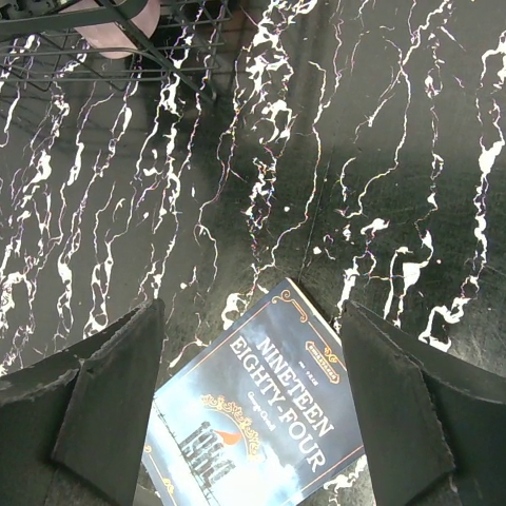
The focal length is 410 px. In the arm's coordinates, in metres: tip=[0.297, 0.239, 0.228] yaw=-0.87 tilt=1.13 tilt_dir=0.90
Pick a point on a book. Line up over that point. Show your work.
Book: pixel (253, 426)
Spot straight below the gripper: (352, 332)
Offset right in the picture ≈ -0.081 m
Offset up in the picture ≈ -0.076 m
Picture right, in the arm's axes = (cos(yaw), sin(yaw)) = (cos(-0.87), sin(-0.87)) = (0.645, -0.764)
Picture up, in the arm's axes = (-sin(yaw), cos(yaw)) = (0.764, 0.645)
Move = offset right × picture right + offset up × picture up = -0.081 × (0.645, -0.764) + (-0.076) × (0.764, 0.645) = (-0.110, 0.013) m
Target = tip + move = (0.297, 0.239) + (-0.110, 0.013) = (0.187, 0.252) m
Distance to move = √((-0.110)² + 0.013²) = 0.111 m
Lined up before the move (within 0.02 m)? 0.111 ≥ 0.02, so no
